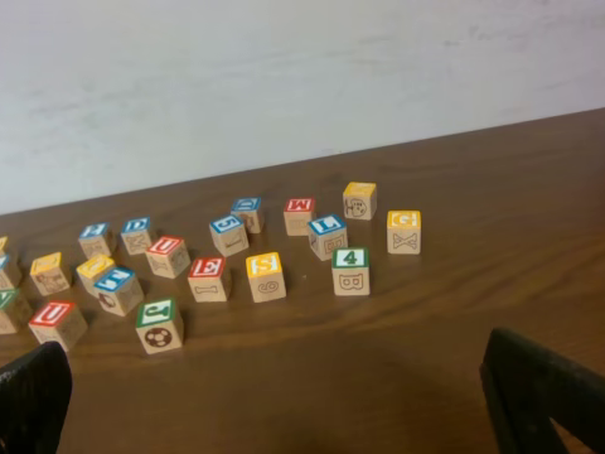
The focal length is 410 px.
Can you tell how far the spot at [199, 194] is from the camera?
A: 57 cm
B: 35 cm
A
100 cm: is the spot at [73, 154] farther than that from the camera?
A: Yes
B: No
B
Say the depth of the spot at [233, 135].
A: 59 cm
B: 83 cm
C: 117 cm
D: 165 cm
A
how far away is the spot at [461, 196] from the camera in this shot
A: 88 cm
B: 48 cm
B
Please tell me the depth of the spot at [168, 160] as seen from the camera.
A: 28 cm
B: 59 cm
B
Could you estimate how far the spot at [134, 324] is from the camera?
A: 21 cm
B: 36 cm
B
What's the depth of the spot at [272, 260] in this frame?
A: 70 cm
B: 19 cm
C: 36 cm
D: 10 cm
C
